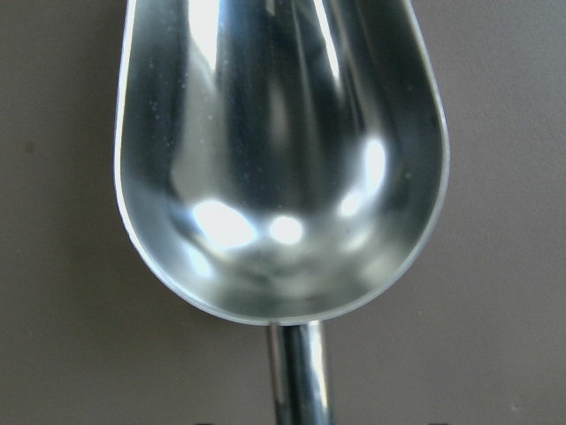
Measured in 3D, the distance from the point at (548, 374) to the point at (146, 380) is 16.8 centimeters.
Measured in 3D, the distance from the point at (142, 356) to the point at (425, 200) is 13.3 centimeters.
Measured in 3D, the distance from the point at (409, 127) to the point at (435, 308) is 7.4 centimeters.
